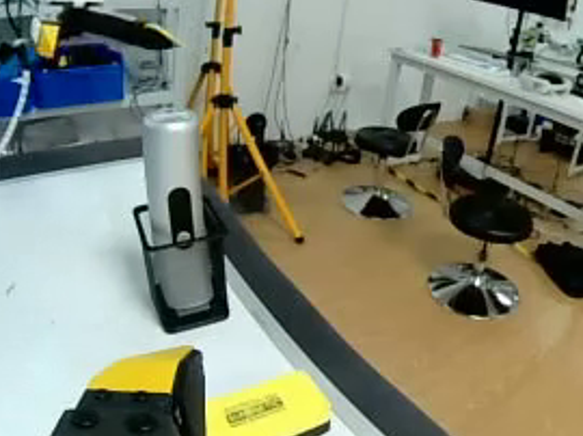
From the camera's point of view, which is nearer: the spot at (525, 165) or the spot at (173, 417)? Answer: The spot at (173, 417)
Tell me the distance from the viewpoint to the spot at (355, 219). Answer: Around 2.24 metres
Depth-wise, which is further back, the spot at (154, 59) or the spot at (137, 1)? Answer: The spot at (154, 59)
Need depth of the spot at (504, 413) from the camera. Answer: Around 1.19 metres
Find the distance between the spot at (553, 134) and the camera. Answer: Around 3.20 metres
Measure the straight-line distance from the spot at (154, 59) to the spot at (553, 134). Answer: Around 3.03 metres
The spot at (504, 413) is how far from the spot at (525, 165)? Answer: Around 2.30 metres
